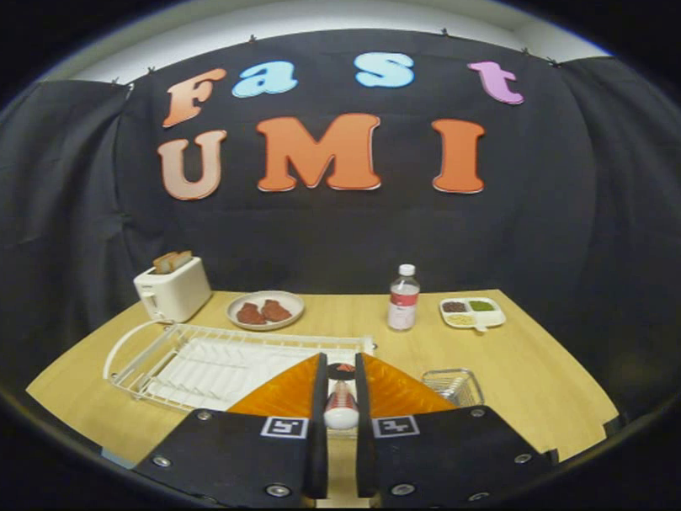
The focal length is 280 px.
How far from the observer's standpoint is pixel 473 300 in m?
0.713

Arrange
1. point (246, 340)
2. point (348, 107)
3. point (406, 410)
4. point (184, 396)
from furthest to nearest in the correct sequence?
point (348, 107), point (246, 340), point (184, 396), point (406, 410)

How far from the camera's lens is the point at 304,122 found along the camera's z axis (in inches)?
27.80

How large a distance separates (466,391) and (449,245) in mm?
539

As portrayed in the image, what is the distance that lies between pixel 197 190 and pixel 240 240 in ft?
0.799

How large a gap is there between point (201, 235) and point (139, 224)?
306mm

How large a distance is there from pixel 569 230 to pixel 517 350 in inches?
23.66

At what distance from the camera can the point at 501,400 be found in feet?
1.147

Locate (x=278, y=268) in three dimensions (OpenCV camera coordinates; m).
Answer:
(-0.196, 0.048, 0.853)

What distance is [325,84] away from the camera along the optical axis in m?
0.663

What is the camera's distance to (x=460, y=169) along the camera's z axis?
72.3 cm

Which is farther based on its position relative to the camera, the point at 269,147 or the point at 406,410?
the point at 269,147

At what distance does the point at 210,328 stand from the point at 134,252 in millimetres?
687

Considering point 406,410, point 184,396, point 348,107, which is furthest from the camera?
point 348,107

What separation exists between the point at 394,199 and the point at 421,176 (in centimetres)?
11.1

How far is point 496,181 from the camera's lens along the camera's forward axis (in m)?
0.723

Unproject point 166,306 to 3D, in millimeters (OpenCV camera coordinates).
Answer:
(-429, 141, 574)

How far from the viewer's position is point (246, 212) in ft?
2.640

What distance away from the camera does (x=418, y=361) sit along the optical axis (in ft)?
1.610

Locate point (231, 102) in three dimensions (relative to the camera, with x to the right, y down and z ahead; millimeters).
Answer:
(-338, -556, 692)

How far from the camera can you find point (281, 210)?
31.28 inches

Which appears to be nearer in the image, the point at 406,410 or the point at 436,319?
the point at 406,410
